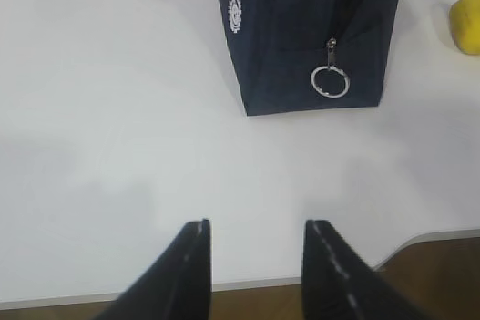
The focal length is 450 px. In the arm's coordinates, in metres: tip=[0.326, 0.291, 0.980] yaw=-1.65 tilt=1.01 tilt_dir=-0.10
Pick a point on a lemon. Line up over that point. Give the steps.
Lemon: at (477, 22)
Where the gripper would land: below the image
Gap right in the image ≈ 0.217 m
Gap up in the image ≈ 0.302 m
Image right, in the arm's axes = (cos(yaw), sin(yaw)) = (cos(-1.65), sin(-1.65)) = (-0.079, -0.997)
Image up, in the arm's axes = (-sin(yaw), cos(yaw)) = (0.997, -0.079)
Move = gap right · image right + gap up · image up = 0.217 · (-0.079, -0.997) + 0.302 · (0.997, -0.079) = (0.284, -0.240) m
Target = tip + move = (0.326, 0.291) + (0.284, -0.240) = (0.610, 0.051) m
Distance to move = √(0.284² + (-0.240)²) = 0.372 m
Lined up before moving (within 0.02 m)? 0.372 ≥ 0.02, so no
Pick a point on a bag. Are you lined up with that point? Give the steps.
Bag: at (309, 13)
Where the gripper would land: below the image
Gap right in the image ≈ 0.041 m
Gap up in the image ≈ 0.217 m
Image right, in the arm's axes = (cos(yaw), sin(yaw)) = (cos(-1.65), sin(-1.65)) = (-0.079, -0.997)
Image up, in the arm's axes = (-sin(yaw), cos(yaw)) = (0.997, -0.079)
Move = gap right · image right + gap up · image up = 0.041 · (-0.079, -0.997) + 0.217 · (0.997, -0.079) = (0.213, -0.058) m
Target = tip + move = (0.326, 0.291) + (0.213, -0.058) = (0.539, 0.233) m
Distance to move = √(0.213² + (-0.058)²) = 0.221 m
Lined up (within 0.02 m)? 0.221 ≥ 0.02, so no
